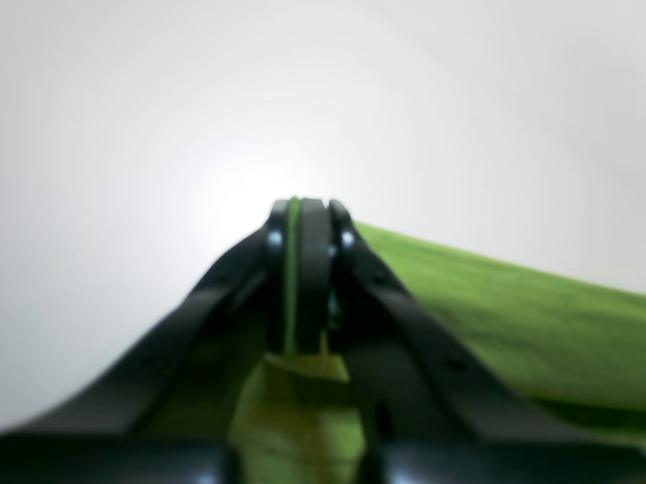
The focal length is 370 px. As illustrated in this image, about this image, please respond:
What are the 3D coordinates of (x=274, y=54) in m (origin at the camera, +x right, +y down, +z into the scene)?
(-0.026, -0.098, 0.191)

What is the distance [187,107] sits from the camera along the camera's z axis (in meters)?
0.169

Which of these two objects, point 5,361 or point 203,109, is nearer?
point 5,361

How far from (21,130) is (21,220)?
0.041m

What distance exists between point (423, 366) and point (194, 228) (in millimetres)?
119

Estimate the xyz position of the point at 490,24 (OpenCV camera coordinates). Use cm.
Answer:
(10.2, -13.4, 23.2)

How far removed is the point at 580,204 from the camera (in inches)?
8.05

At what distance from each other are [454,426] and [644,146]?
0.846 ft

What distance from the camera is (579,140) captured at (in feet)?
0.716

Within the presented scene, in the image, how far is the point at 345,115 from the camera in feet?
0.621

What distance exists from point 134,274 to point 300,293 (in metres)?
0.083

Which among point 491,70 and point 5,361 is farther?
point 491,70

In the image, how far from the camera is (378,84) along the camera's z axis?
0.655ft

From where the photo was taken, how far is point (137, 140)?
15.9 centimetres

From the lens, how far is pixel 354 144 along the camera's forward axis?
0.607 feet

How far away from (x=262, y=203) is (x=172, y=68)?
8.2 cm

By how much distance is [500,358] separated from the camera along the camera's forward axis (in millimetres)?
160

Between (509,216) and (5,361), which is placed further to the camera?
(509,216)

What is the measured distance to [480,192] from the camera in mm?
193

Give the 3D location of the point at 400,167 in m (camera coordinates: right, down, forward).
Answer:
(0.038, -0.038, 0.187)

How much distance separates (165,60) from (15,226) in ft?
0.332
